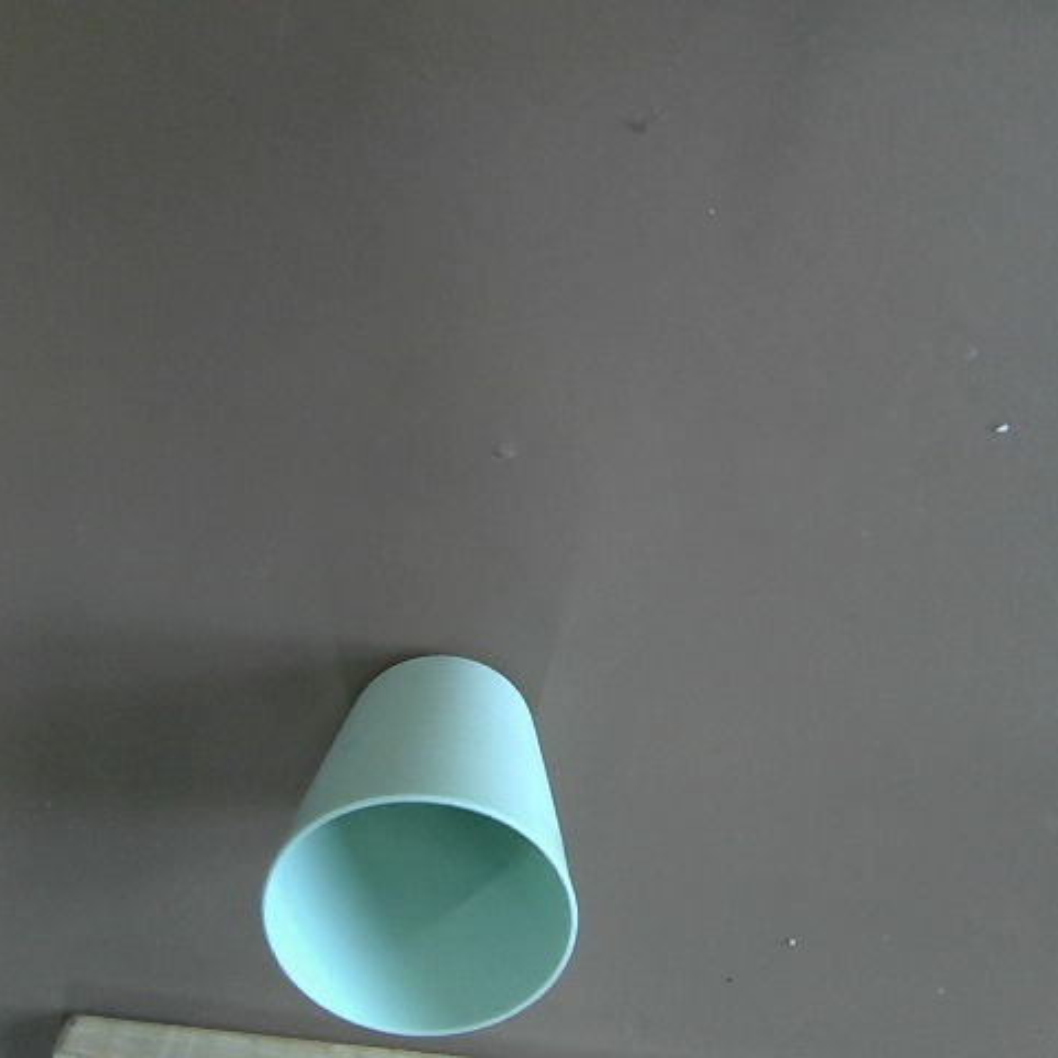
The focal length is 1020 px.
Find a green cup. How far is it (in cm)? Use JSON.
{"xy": [428, 884], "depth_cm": 29.7}
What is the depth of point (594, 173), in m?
0.261
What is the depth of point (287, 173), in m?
0.257
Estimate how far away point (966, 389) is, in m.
0.290
